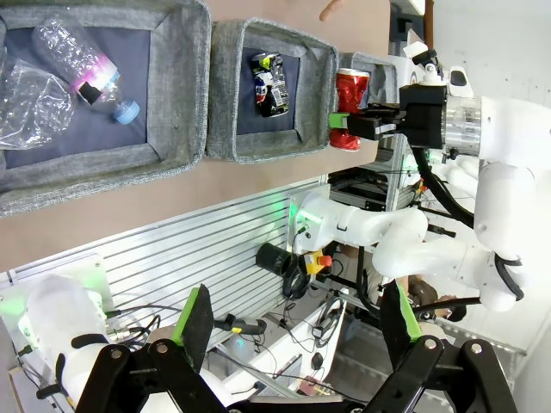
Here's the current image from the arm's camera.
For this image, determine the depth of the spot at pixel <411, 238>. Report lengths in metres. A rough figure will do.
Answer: 0.80 metres
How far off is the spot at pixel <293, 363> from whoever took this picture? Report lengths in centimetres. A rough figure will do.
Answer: 109 centimetres
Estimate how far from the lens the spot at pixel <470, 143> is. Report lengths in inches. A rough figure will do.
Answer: 13 inches
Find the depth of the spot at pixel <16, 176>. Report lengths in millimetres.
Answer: 267 millimetres
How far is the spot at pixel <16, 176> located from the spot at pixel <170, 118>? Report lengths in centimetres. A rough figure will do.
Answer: 22 centimetres
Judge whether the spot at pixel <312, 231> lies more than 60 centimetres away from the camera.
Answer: Yes
